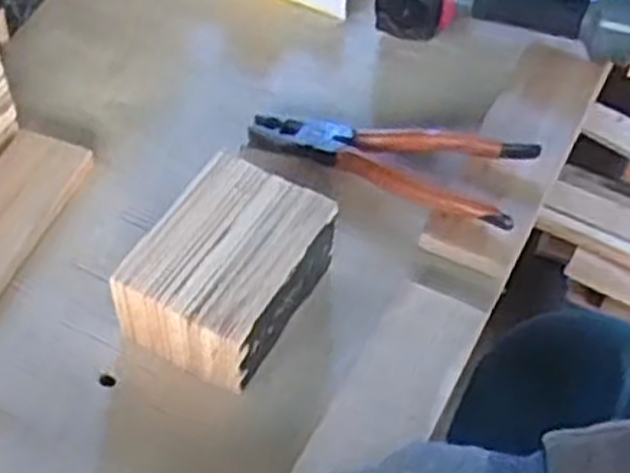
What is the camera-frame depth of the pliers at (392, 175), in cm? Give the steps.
Edges: (257, 116), (530, 160)
Actual size across the line of sight ≈ 19.1 cm
Size in pixels = √((530 - 257)² + (160 - 116)²) = 277 px
Focal length ≈ 880 px
Distance from the camera = focal length · actual size / size in pixels = 880 · 19.1 / 277 = 60.7 cm
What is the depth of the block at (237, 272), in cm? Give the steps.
Edges: (285, 178), (159, 357)
Actual size across the line of sight ≈ 13.4 cm
Size in pixels = √((285 - 159)² + (357 - 178)²) = 219 px
Distance from the camera = focal length · actual size / size in pixels = 880 · 13.4 / 219 = 53.8 cm
